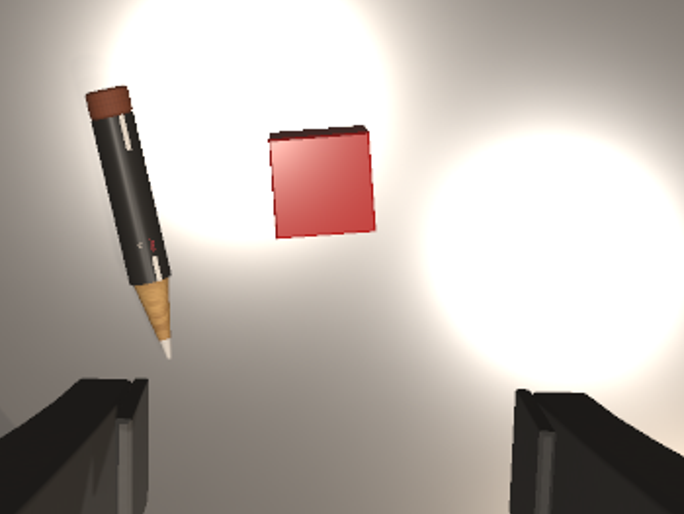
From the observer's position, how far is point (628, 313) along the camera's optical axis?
0.47 m

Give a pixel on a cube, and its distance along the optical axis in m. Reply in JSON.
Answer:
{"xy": [321, 182], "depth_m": 0.426}

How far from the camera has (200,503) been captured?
1.584 ft

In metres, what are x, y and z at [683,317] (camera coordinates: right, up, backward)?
(0.130, -0.023, -0.476)

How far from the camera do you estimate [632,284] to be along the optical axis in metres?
0.47

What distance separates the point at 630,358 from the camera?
1.569 feet

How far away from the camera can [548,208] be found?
467 mm

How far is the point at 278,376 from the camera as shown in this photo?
0.47 metres

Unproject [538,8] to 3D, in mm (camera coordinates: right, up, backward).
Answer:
(73, 93, -453)

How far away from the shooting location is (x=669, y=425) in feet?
1.59

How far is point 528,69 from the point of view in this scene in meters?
0.46

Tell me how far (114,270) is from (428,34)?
0.15 meters

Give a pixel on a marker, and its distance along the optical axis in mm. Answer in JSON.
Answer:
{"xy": [133, 204], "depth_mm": 444}
